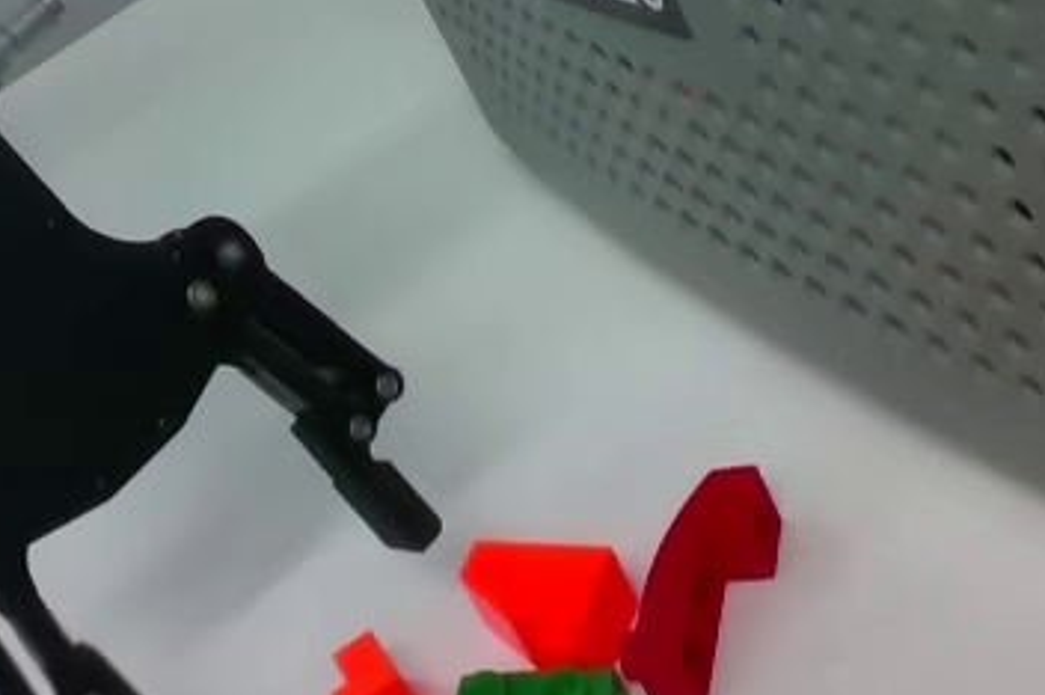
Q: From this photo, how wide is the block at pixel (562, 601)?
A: 3.0 cm
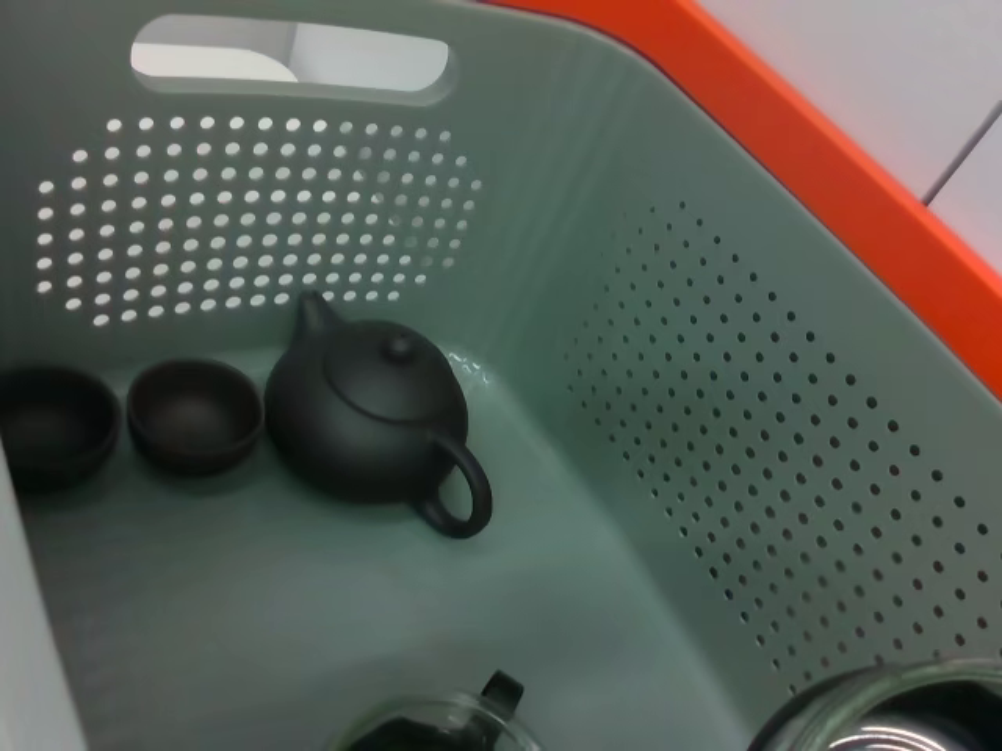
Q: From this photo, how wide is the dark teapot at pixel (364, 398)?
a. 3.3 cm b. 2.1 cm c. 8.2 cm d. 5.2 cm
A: c. 8.2 cm
